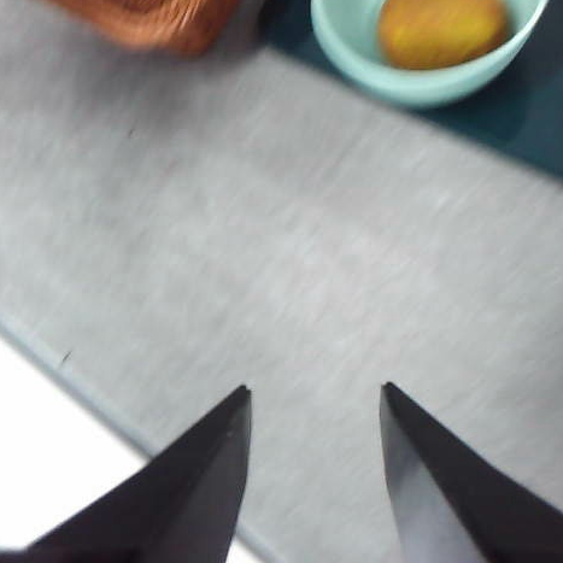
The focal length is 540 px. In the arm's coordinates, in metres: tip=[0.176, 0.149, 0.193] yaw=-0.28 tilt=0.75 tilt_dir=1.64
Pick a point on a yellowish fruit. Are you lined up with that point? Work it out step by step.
Yellowish fruit: at (441, 27)
Spot straight below the gripper: (412, 432)
Offset right in the picture ~ 0.032 m
Offset up in the picture ~ 0.201 m
Picture right, in the arm's axes = (cos(yaw), sin(yaw)) = (cos(-0.28), sin(-0.28)) = (0.961, -0.276)
Picture up, in the arm's axes = (-sin(yaw), cos(yaw)) = (0.276, 0.961)
Move = offset right * picture right + offset up * picture up = 0.032 * (0.961, -0.276) + 0.201 * (0.276, 0.961) = (0.086, 0.184) m
Goal = tip + move = (0.176, 0.149) + (0.086, 0.184) = (0.262, 0.333) m
Length of the move = sqrt(0.086**2 + 0.184**2) = 0.203 m
Lined up (within 0.02 m)? 0.203 >= 0.02, so no
